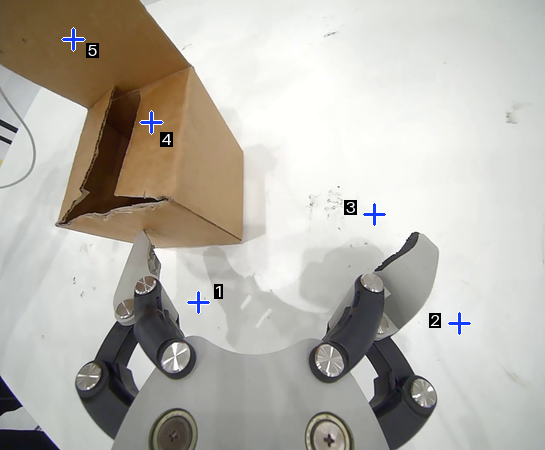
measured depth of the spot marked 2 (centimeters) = 9.8
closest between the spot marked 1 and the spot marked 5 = spot marked 5
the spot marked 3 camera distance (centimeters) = 12.6
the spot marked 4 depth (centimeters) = 10.1
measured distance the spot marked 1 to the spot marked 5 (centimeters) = 15.9
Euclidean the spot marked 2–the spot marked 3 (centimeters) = 7.3
